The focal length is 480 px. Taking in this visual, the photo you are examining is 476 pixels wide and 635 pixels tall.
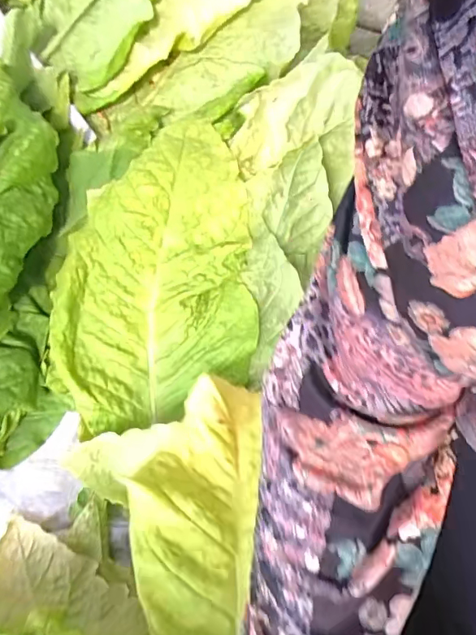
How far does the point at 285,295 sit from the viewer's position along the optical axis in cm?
69.8

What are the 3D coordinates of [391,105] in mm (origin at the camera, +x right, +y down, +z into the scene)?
(59, -81, 183)

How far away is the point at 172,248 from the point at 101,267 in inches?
4.13

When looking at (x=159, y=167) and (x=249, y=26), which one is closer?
(x=159, y=167)

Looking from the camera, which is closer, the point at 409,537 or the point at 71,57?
the point at 409,537

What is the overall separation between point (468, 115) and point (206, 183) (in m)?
0.569

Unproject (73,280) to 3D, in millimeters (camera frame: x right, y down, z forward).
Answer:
(-228, -51, 663)

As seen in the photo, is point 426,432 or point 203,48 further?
point 203,48

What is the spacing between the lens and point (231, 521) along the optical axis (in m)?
0.477

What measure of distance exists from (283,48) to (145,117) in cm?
26.4

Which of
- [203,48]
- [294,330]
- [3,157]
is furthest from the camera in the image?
[203,48]

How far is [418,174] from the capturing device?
0.149 m

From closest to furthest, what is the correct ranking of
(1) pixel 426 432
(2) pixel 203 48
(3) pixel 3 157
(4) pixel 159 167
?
(1) pixel 426 432 → (3) pixel 3 157 → (4) pixel 159 167 → (2) pixel 203 48

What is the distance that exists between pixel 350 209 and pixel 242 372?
1.472 feet

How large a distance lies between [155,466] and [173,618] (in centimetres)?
14.6

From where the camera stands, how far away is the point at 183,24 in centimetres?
84.9

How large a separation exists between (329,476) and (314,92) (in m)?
0.589

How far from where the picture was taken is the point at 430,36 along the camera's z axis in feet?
0.452

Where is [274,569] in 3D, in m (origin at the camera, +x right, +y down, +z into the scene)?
(0.021, 0.145, 0.274)

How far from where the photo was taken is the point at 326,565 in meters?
0.267

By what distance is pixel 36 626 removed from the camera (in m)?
0.424

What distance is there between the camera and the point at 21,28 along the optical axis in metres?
0.740

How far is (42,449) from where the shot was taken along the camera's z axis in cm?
65.2
